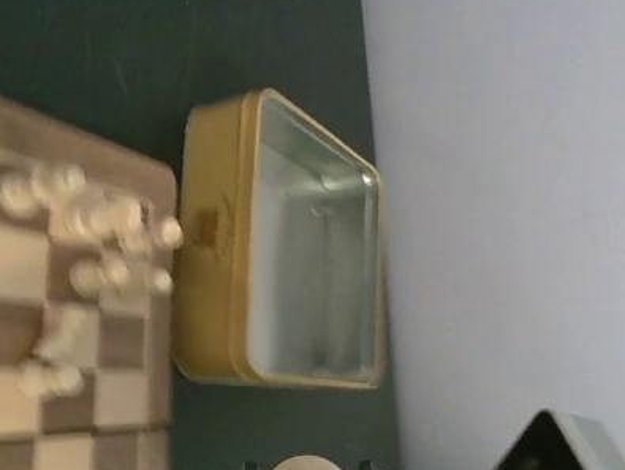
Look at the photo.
The spot at pixel <34, 3> or the spot at pixel <390, 428>: which one is farther away from the camera?
the spot at pixel <390, 428>

Distance of the spot at pixel <507, 336> from camera < 30 centimetres?
no

How far into the scene is the spot at pixel <404, 393>, counting from the camera? In centimeters, please.
71.1 centimetres

please estimate depth for the spot at pixel <71, 29>
In centimeters, please.
34.2 centimetres

Please report the distance between the lens and the spot at pixel <396, 92>. In centimeters, please.
72.5 centimetres

Give me the range from the camera to the spot at pixel <45, 249>. In centimeters, please.
28.0 centimetres

